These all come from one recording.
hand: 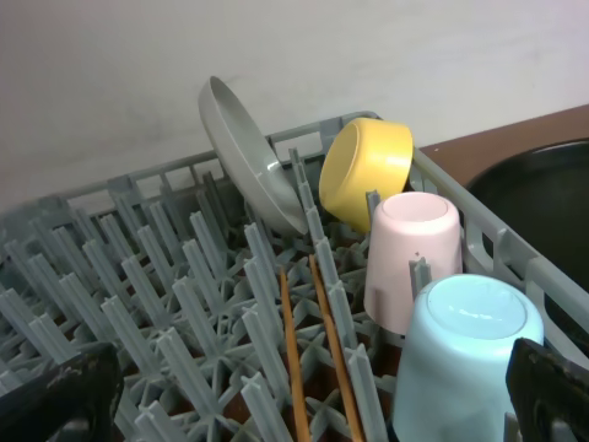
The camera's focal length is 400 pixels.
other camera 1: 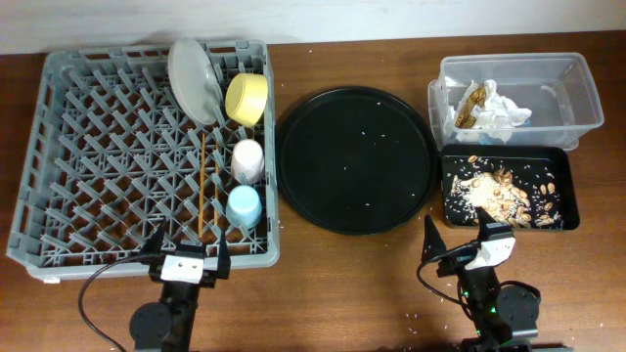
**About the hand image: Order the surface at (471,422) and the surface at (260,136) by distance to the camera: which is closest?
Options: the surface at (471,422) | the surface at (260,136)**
the surface at (471,422)

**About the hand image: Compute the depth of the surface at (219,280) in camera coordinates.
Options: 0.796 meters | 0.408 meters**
0.408 meters

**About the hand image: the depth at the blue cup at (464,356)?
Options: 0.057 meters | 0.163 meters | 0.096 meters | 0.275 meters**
0.163 meters

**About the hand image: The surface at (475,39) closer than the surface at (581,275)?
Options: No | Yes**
No

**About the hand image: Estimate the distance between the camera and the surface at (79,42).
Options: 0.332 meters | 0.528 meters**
0.528 meters

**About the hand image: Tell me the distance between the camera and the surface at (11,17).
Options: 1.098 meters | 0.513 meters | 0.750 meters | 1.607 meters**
0.513 meters

